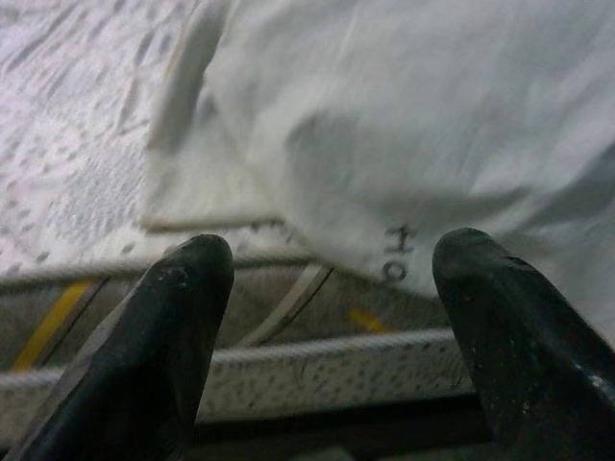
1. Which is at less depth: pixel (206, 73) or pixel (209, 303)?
pixel (209, 303)
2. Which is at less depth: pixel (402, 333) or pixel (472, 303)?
pixel (472, 303)
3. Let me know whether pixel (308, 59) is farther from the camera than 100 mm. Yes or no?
yes
